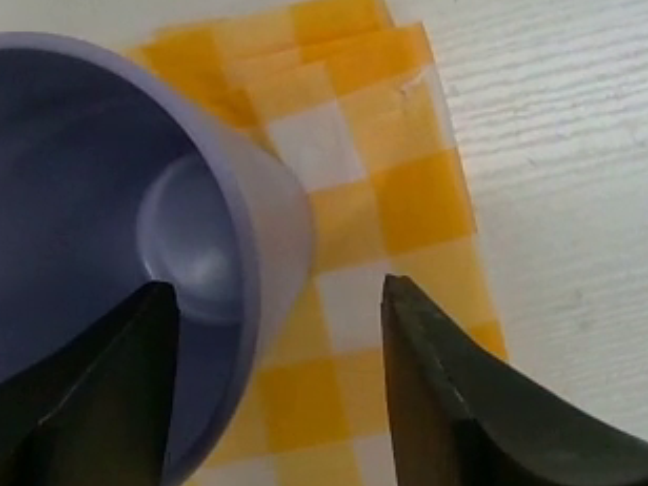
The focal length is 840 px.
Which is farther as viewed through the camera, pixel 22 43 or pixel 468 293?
pixel 468 293

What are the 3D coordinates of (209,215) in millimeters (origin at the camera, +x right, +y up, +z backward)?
(-36, 9, -264)

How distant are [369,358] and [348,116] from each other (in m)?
0.073

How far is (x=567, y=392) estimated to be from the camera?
260mm

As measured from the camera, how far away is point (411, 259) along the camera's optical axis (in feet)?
0.811

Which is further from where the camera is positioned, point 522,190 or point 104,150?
point 522,190

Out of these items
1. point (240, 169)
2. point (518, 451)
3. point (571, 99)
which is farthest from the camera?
point (571, 99)

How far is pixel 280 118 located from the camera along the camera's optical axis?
0.247m

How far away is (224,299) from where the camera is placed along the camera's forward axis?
26.4 cm

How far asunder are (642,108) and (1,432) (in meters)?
0.221

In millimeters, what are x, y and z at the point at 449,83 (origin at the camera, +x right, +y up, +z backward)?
(39, 50, -257)

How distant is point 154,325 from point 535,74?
0.560 ft

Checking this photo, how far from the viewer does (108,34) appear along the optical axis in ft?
0.888

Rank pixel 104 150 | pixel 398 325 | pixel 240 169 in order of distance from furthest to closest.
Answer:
pixel 104 150
pixel 240 169
pixel 398 325

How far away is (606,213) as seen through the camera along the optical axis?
0.255m

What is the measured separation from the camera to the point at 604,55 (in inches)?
9.91

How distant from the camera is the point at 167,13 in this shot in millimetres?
268

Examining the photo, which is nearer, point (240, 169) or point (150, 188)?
point (240, 169)

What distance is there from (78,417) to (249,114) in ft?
0.568

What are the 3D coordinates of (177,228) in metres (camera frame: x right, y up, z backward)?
(-0.047, 0.005, -0.266)

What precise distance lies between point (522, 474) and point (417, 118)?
0.603 feet

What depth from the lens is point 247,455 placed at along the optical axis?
0.869ft

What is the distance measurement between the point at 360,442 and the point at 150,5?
0.155 meters
